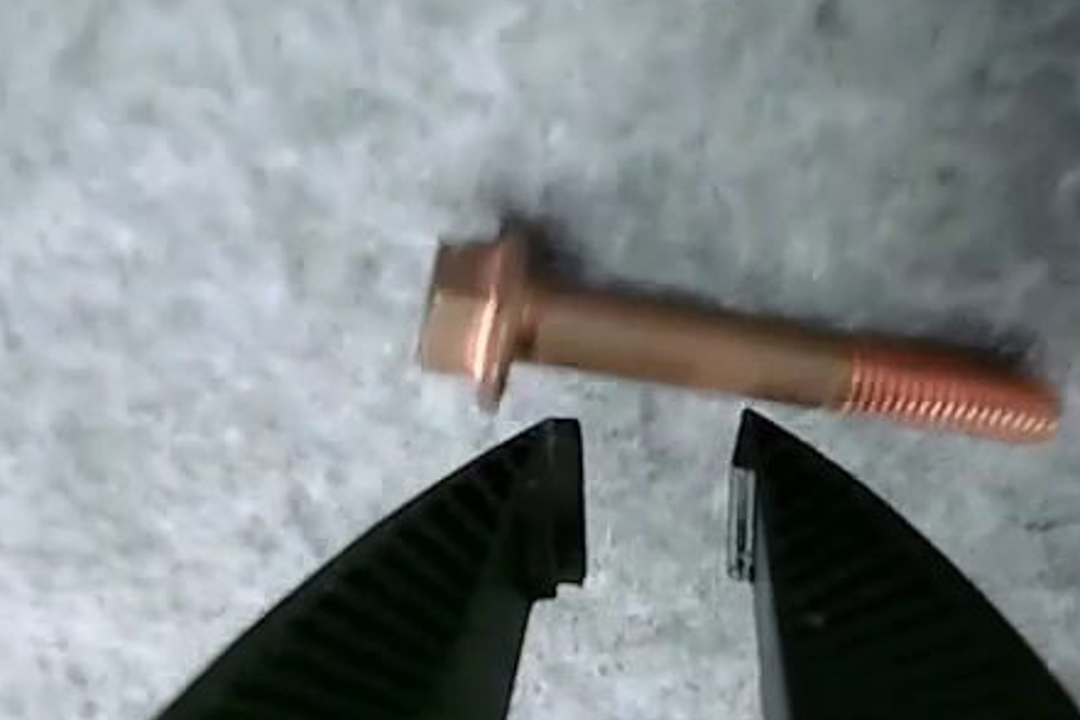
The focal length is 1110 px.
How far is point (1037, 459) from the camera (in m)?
0.152
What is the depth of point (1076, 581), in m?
0.168
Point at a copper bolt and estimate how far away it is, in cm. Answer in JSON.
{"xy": [731, 344], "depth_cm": 13.1}
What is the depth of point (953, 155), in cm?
12.3
